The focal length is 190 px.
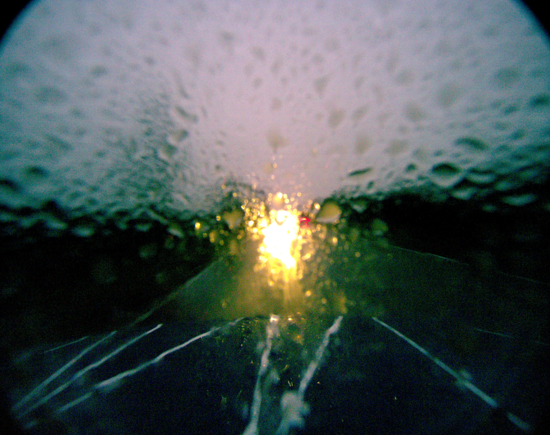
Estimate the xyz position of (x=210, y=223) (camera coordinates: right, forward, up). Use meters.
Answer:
(-6.42, 18.84, -0.34)

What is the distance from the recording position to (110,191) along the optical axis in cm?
825

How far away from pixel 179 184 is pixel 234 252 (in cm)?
613

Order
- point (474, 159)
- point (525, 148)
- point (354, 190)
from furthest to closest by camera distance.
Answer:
point (354, 190)
point (474, 159)
point (525, 148)

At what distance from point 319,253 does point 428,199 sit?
1059 centimetres

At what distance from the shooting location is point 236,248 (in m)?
11.1

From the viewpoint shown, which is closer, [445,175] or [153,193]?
[153,193]

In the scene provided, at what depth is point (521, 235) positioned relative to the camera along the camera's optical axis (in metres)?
7.70

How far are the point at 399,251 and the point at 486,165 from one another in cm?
769

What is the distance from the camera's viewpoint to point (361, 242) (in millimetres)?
11962

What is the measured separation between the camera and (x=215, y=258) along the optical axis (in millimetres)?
8555

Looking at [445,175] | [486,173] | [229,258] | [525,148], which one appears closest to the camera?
[229,258]

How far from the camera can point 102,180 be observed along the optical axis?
827 cm

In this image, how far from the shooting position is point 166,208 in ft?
32.7

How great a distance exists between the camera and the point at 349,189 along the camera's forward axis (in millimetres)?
39906

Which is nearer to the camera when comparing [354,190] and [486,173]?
[486,173]

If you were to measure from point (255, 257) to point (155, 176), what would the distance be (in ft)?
21.1

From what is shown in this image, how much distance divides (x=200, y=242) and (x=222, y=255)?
6.39m

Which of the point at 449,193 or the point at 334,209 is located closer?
the point at 449,193

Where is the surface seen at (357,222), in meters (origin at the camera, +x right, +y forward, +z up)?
(10.08, 23.89, -0.36)

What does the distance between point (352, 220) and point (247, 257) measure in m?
21.4

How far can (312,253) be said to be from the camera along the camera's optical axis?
876 centimetres

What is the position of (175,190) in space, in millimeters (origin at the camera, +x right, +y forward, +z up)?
(-5654, 10850, 1639)
